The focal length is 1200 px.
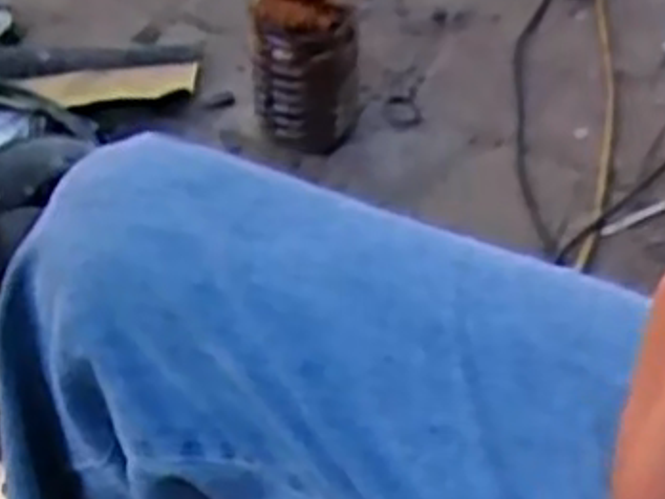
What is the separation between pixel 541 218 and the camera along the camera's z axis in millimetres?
1122

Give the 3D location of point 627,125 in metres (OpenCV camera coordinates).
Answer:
(0.286, -0.120, 1.151)

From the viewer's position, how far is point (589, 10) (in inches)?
48.98

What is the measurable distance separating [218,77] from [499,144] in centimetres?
28.7

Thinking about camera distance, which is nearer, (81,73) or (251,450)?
(251,450)

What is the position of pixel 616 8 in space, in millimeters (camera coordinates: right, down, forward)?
(298, -253, 1244)

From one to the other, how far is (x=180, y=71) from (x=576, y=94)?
0.391 metres

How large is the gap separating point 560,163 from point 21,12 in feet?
1.931

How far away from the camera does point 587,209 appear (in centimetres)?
111.2

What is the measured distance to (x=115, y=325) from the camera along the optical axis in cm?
50.1

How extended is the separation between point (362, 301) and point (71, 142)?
2.238 ft

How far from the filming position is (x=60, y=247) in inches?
20.25

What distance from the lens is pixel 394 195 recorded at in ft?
3.799

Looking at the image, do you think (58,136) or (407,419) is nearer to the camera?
(407,419)

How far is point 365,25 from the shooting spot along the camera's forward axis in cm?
124.6

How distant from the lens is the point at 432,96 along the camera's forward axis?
3.936 feet

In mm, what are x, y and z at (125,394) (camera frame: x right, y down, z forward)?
(-89, 62, 516)

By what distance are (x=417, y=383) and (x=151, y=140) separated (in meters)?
0.166

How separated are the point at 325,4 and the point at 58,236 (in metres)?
0.596

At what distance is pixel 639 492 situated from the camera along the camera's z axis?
0.240m
